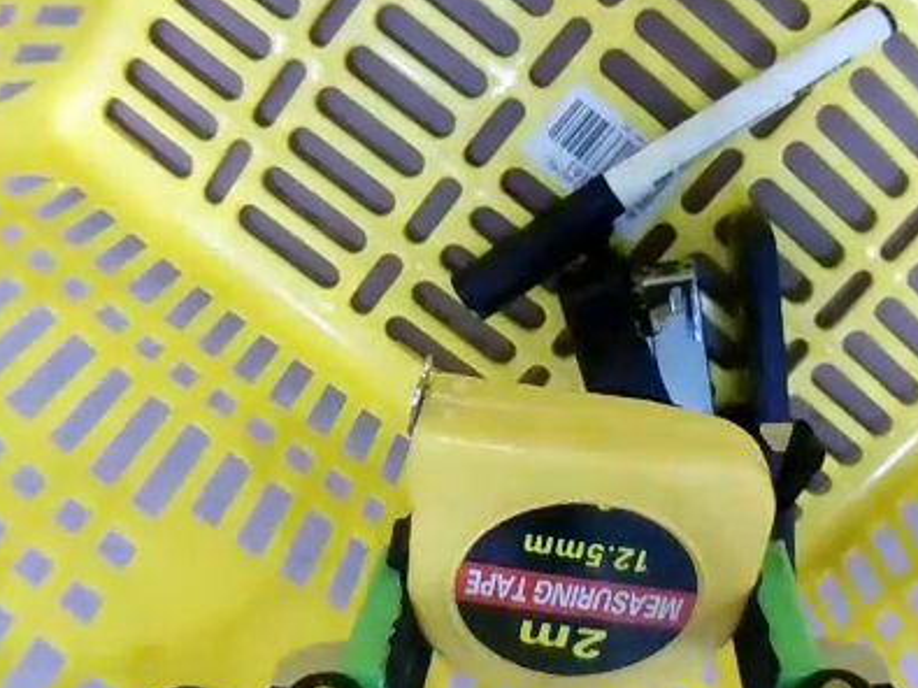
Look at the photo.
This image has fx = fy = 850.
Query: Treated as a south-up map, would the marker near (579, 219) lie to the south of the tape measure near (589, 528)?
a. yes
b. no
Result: a
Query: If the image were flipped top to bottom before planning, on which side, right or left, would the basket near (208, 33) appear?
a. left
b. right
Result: a
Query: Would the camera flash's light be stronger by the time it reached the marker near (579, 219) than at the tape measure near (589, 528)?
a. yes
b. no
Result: b
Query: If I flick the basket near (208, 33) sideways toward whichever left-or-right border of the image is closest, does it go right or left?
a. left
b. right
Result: a
